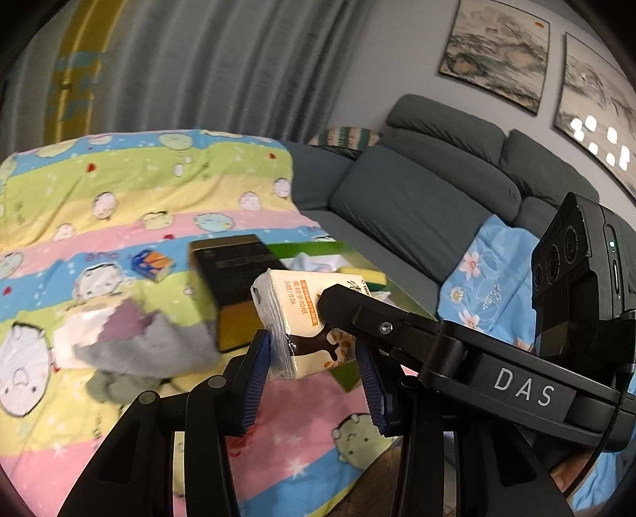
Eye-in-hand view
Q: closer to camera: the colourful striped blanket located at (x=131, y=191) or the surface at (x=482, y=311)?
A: It looks like the colourful striped blanket located at (x=131, y=191) is nearer.
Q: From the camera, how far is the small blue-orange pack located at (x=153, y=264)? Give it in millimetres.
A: Close to 346 millimetres.
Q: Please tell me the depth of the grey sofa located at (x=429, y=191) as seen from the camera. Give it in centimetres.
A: About 77.1 centimetres from the camera.
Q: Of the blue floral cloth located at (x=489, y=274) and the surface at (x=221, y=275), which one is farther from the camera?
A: Farther: the blue floral cloth located at (x=489, y=274)
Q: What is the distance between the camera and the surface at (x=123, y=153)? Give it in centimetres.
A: Looks like 41.0 centimetres.
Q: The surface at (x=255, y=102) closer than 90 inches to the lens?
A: yes
